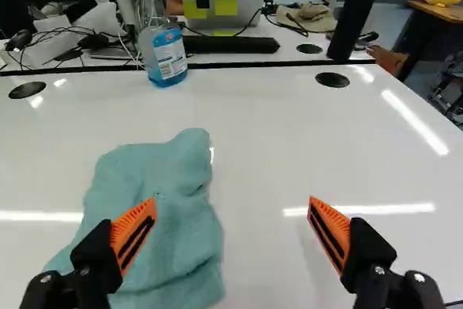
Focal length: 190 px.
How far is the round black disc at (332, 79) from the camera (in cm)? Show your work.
Physical span ≈ 8.9 cm
Endpoints: (315, 77), (348, 82)
Span in the image = √((348 − 315)² + (82 − 77)²) = 33 px
Depth = focal length × physical span / span in the image = 190 × 8.9 / 33 = 51.2 cm
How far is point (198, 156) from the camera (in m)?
0.289
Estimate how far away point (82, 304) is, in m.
0.089
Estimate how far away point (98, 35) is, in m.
0.670
